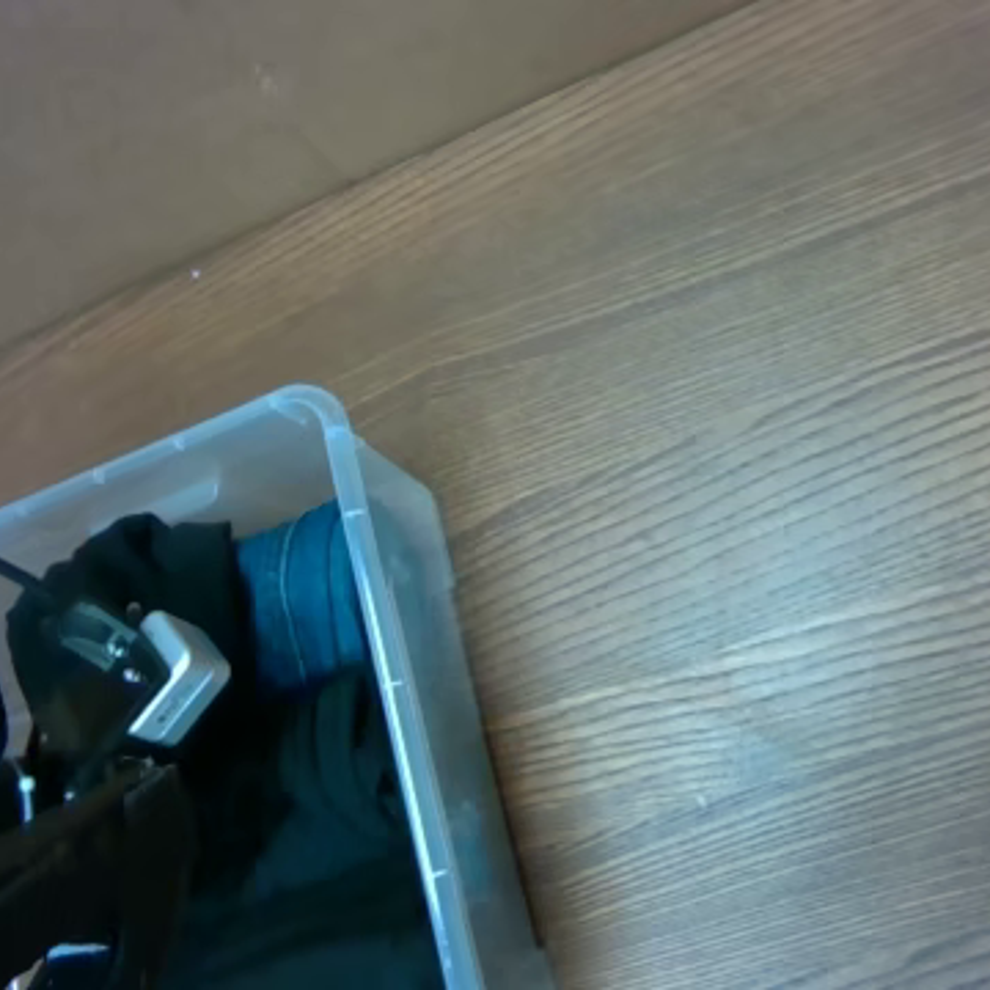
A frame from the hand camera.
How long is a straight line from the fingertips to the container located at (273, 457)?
16.2 inches
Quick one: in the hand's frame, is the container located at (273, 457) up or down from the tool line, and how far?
down by 4.2 inches
